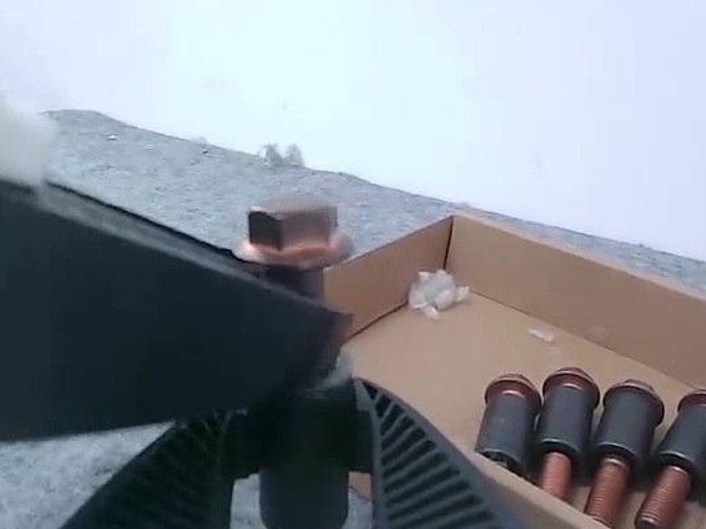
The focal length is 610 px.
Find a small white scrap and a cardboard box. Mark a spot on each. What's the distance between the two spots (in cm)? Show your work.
Small white scrap: at (436, 291), depth ~ 31.9 cm
Cardboard box: at (623, 323), depth ~ 28.1 cm
Offset in the image plane ~ 8.0 cm
Depth offset = 31.9 - 28.1 = 3.8 cm
Total distance = sqrt(offset in the image plane**2 + depth offset**2) = sqrt(8.0**2 + 3.8**2) = 8.9 cm
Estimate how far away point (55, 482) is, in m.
0.215
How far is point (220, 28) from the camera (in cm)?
52.5
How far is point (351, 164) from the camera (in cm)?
51.0
